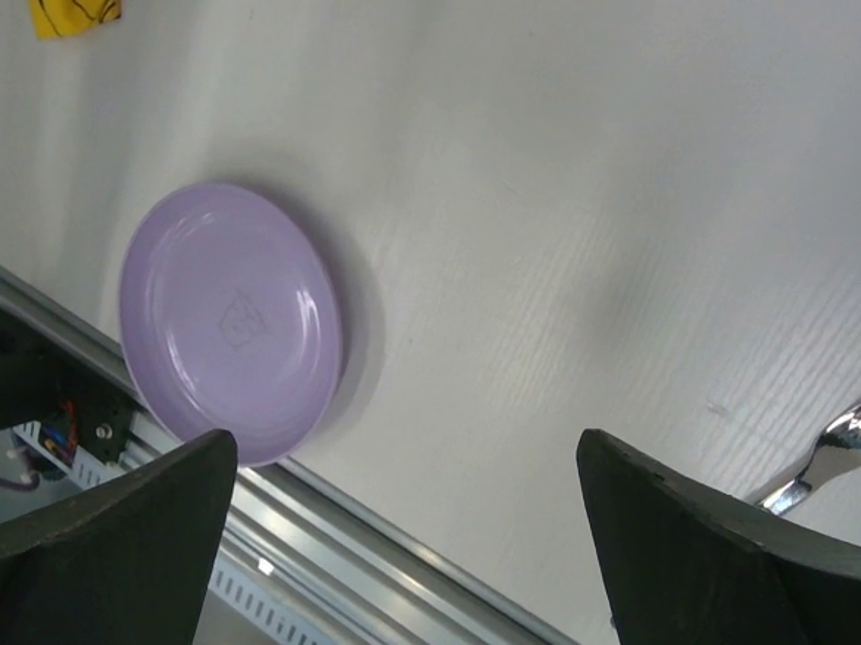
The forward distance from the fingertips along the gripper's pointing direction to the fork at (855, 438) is 6.8 cm.
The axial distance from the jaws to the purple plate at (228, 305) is 22.2 cm.
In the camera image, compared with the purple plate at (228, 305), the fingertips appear lower.
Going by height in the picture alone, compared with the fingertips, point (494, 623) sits lower.
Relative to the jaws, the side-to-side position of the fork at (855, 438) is 21.7 cm right.
